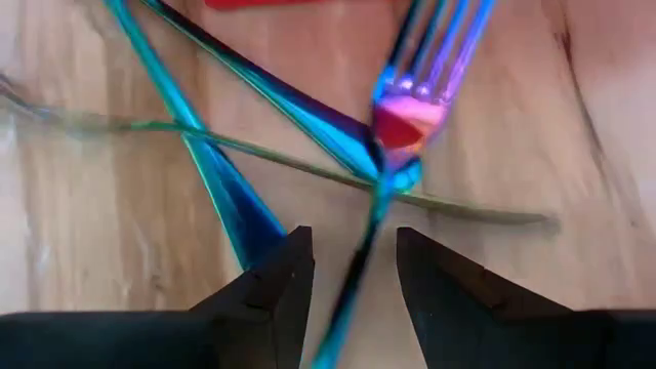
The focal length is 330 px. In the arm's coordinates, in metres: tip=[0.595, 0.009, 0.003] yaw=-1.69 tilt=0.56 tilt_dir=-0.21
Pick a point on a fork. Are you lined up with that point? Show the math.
Fork: at (411, 113)
Where the gripper would land: (359, 242)
Error right in the image ≈ 0.016 m
Error up in the image ≈ 0.041 m
Image right, in the arm's axes = (cos(yaw), sin(yaw)) = (cos(-1.69), sin(-1.69)) = (-0.119, -0.993)
Image up, in the arm's axes = (-sin(yaw), cos(yaw)) = (0.993, -0.119)
Move = error right × image right + error up × image up = 0.016 × (-0.119, -0.993) + 0.041 × (0.993, -0.119) = (0.039, -0.021) m
New position = tip + move = (0.595, 0.009) + (0.039, -0.021) = (0.634, -0.012) m
Length of the move = √(0.039² + (-0.021)²) = 0.044 m
Lined up (within 0.02 m)? 0.044 ≥ 0.02, so no
